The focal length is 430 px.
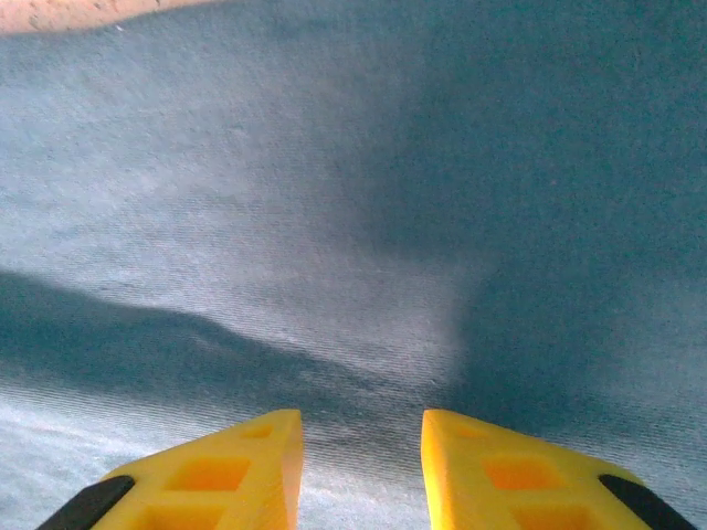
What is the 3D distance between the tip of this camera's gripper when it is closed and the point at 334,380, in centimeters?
2.4

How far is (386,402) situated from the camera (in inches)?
4.45

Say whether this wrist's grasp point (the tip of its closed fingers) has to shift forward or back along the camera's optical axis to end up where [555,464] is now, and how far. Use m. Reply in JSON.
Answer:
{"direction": "back", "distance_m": 0.027}

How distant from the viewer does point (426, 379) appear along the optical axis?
0.106 metres

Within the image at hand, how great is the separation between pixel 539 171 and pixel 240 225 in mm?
67

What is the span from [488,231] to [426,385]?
0.043 meters

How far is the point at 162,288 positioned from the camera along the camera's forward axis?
4.74 inches

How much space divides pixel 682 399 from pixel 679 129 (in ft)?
0.182

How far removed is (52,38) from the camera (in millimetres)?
98

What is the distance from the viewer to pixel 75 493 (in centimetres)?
19.0

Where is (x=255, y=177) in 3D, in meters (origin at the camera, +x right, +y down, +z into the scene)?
(-0.022, -0.021, 0.097)

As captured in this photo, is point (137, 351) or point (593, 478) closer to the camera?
point (593, 478)

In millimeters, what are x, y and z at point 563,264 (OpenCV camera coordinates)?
(41, -1, 84)

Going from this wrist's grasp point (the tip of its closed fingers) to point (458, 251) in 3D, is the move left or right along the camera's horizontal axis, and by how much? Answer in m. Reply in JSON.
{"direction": "right", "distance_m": 0.020}

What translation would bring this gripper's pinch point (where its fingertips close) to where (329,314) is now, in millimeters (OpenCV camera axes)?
(-8, -24, 14)

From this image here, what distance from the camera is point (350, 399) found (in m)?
0.116

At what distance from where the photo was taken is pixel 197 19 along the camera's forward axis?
0.086m

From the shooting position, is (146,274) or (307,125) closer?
(307,125)

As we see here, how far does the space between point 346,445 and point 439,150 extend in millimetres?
87

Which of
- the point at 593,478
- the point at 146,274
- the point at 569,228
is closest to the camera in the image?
the point at 593,478

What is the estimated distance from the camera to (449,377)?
0.341 feet

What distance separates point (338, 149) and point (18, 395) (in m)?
0.171

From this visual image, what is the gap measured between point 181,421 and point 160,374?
19 millimetres

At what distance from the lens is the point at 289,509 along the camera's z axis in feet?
0.258

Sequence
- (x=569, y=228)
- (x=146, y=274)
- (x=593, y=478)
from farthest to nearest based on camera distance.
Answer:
(x=146, y=274) > (x=569, y=228) > (x=593, y=478)

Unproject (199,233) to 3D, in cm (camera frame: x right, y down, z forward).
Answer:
(-3.9, -0.9, 10.8)

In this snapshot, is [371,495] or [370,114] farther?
[371,495]
